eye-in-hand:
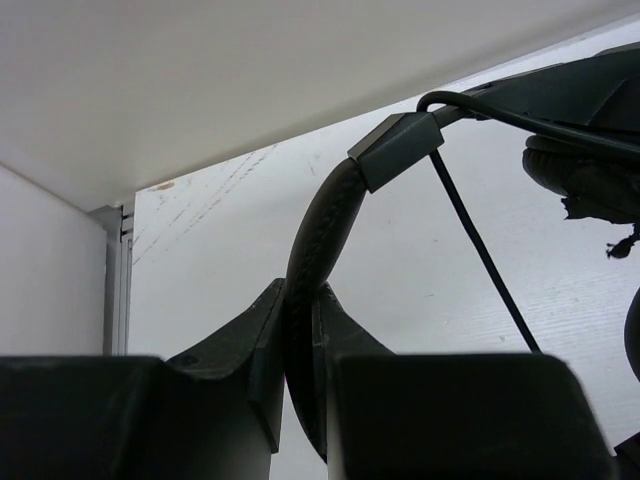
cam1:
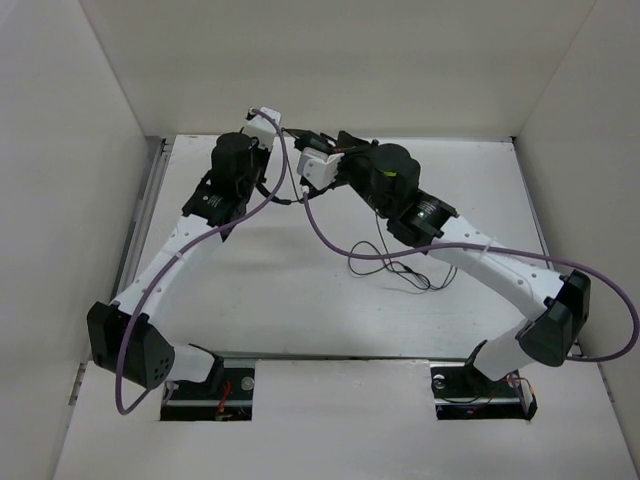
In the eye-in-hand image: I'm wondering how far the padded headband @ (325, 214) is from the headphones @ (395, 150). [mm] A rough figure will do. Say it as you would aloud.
twenty-five millimetres
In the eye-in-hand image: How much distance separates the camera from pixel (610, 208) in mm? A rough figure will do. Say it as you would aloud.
one hundred six millimetres
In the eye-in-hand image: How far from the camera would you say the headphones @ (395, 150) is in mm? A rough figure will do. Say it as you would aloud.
one hundred four millimetres
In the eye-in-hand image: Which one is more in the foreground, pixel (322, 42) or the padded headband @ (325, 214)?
the padded headband @ (325, 214)
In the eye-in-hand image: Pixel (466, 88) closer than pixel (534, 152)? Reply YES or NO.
NO
